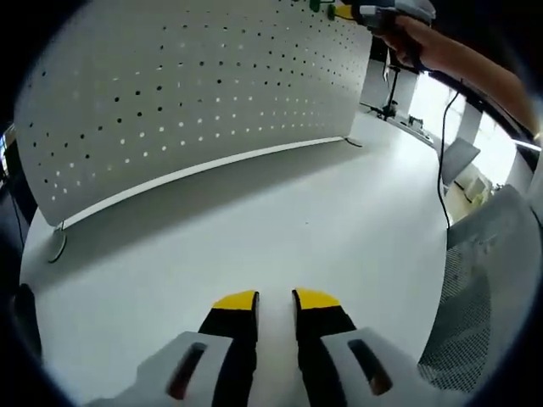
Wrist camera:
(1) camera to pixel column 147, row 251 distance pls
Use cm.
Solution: 13.7cm.
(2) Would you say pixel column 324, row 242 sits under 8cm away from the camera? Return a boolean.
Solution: False
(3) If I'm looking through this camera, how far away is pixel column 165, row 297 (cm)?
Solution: 11.1cm.
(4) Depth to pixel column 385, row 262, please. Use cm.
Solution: 16.4cm.
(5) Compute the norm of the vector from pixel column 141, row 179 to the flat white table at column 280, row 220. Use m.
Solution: 0.188m.
